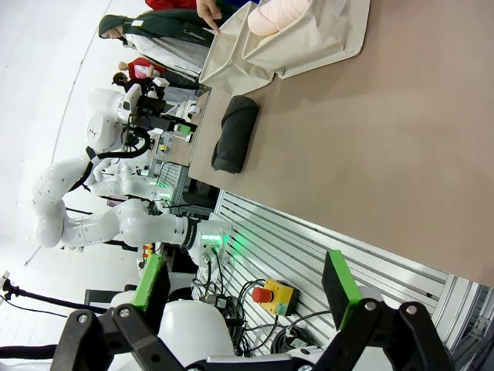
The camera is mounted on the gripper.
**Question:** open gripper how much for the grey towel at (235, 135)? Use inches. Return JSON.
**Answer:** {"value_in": 3.1}

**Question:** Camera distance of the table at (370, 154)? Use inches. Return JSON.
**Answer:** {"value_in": 15.3}

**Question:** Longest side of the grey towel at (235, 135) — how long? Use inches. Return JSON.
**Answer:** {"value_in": 8.2}

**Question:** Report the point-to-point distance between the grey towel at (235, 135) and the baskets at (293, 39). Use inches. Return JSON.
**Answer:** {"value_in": 12.1}

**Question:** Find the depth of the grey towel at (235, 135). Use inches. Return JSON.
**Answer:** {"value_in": 28.2}

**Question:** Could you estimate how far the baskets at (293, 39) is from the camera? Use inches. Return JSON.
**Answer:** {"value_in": 18.3}

